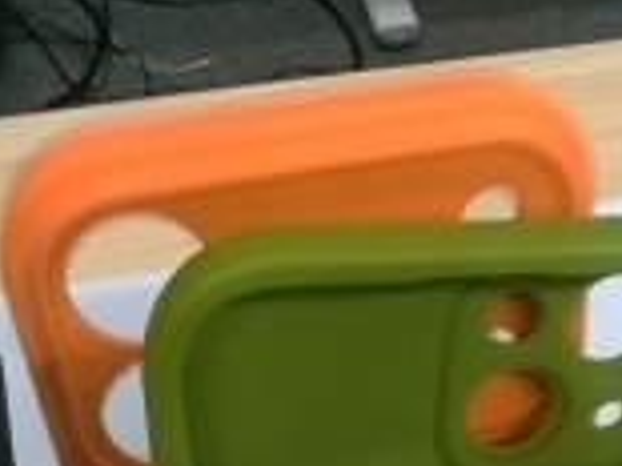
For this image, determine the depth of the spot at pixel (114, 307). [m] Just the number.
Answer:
0.26
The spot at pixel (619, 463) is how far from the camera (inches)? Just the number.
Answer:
4
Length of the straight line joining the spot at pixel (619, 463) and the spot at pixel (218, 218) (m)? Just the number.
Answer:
0.06
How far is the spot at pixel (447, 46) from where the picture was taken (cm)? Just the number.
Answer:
138
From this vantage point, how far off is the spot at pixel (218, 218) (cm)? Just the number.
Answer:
10
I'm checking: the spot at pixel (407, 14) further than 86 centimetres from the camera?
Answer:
Yes
